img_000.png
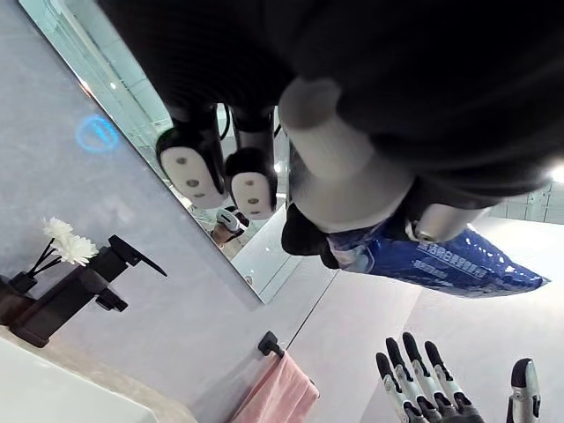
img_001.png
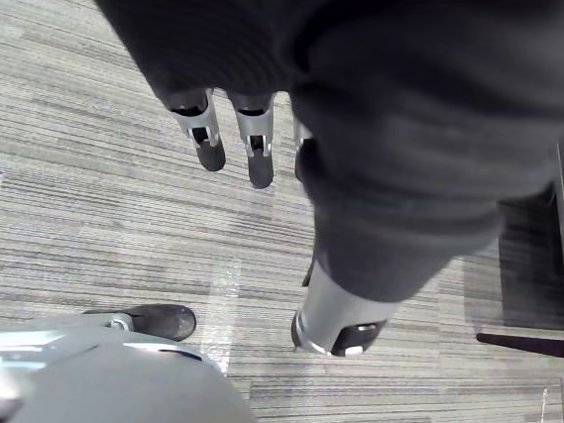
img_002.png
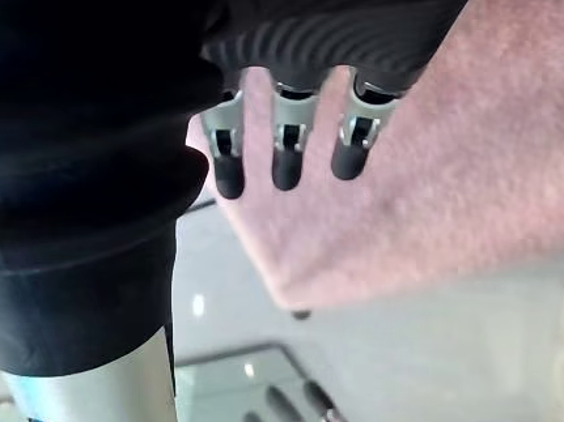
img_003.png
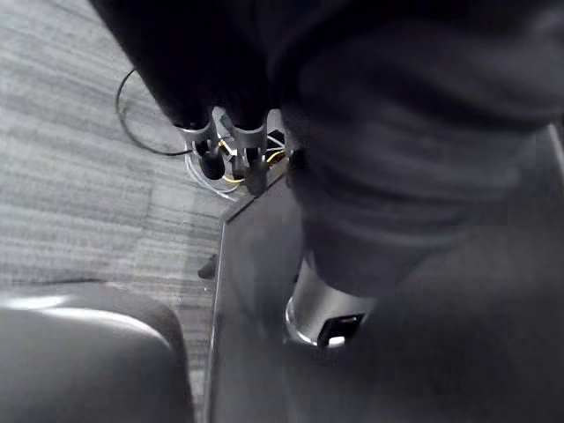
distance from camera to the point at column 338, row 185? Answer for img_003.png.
approx. 85 mm

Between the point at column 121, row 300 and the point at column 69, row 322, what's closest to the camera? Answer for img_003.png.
the point at column 69, row 322

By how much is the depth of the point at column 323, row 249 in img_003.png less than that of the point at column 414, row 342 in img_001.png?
596 mm

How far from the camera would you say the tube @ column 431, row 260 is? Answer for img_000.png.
approx. 137 mm

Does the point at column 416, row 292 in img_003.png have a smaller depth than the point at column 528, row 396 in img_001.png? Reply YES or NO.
YES

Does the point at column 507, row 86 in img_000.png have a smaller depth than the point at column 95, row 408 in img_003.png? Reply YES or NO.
YES

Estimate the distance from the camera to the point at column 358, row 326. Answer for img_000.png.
approx. 1144 mm

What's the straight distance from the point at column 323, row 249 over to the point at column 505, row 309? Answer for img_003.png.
approx. 90 mm

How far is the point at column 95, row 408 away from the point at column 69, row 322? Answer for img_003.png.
approx. 44 mm

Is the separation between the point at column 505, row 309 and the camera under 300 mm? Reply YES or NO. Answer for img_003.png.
YES

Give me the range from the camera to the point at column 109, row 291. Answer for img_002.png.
approx. 63 mm

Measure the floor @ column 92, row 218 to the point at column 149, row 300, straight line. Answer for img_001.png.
approx. 172 mm

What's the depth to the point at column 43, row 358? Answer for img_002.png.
approx. 64 mm

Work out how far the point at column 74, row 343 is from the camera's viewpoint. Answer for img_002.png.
approx. 64 mm

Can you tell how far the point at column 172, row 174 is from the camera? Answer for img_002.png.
approx. 62 mm

